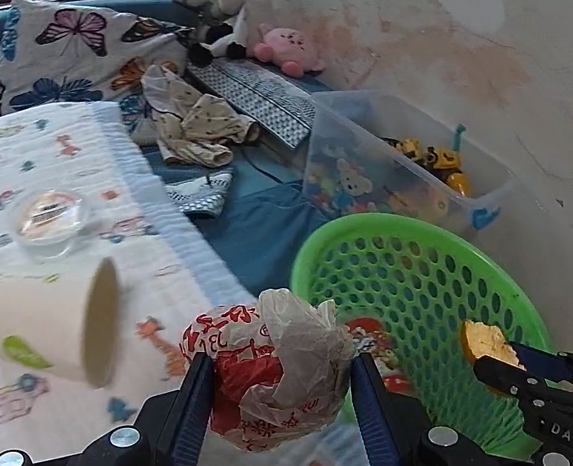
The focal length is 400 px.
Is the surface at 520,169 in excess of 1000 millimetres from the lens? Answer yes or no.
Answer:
No.
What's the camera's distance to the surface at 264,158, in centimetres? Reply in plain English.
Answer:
Along the camera's viewing axis, the surface at 264,158 is 106.6 centimetres out.
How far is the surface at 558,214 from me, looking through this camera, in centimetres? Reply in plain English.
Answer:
The surface at 558,214 has a depth from the camera of 76.0 centimetres.
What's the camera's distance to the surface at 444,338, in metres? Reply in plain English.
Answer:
The depth of the surface at 444,338 is 0.439 metres.
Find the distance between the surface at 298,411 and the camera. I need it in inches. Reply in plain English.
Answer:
The depth of the surface at 298,411 is 4.4 inches.
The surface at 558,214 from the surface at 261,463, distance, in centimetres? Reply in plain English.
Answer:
Measured point to point, the surface at 558,214 and the surface at 261,463 are 87.5 centimetres apart.
